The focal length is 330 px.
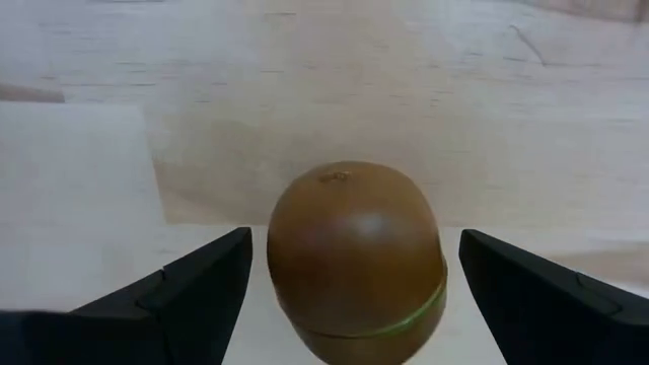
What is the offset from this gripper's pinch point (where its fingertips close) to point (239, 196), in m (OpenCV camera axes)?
(-0.043, -0.015, 0.013)

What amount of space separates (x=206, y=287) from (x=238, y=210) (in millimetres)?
55

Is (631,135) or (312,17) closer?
(312,17)

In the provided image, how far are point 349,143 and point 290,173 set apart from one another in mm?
24

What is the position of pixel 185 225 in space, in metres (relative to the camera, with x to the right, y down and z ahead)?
(-0.056, 0.016, 0.129)

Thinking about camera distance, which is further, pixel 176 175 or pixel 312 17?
pixel 176 175

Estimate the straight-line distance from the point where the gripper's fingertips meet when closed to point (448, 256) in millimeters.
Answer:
60

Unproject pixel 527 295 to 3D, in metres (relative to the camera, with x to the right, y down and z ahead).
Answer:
(0.045, 0.025, 0.074)

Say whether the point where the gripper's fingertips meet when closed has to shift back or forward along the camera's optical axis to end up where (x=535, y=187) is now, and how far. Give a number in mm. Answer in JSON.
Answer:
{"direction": "forward", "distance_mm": 21}

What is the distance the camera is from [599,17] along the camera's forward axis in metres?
0.10

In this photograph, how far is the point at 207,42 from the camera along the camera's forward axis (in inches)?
3.69

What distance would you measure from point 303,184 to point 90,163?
0.247 feet

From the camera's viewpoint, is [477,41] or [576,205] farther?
[576,205]

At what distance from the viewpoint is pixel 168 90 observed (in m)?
0.10

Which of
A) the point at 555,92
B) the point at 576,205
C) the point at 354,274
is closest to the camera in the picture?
the point at 354,274

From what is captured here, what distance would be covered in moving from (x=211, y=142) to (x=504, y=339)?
0.10 m

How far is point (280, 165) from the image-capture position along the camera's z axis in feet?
0.39

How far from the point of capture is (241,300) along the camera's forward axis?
96 mm

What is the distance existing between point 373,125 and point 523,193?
0.07m

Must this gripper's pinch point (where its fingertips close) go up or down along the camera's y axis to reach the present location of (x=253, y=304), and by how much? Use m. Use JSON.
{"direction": "down", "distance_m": 0.038}

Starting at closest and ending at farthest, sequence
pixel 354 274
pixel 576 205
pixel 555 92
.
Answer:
pixel 354 274 → pixel 555 92 → pixel 576 205

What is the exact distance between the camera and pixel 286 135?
11.1 centimetres

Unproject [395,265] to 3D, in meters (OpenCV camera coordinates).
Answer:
(0.019, 0.022, 0.090)

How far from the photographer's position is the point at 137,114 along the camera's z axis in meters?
0.10

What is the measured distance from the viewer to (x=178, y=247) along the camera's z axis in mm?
134

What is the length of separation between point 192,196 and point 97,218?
0.126ft

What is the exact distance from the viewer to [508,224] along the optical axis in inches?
5.53
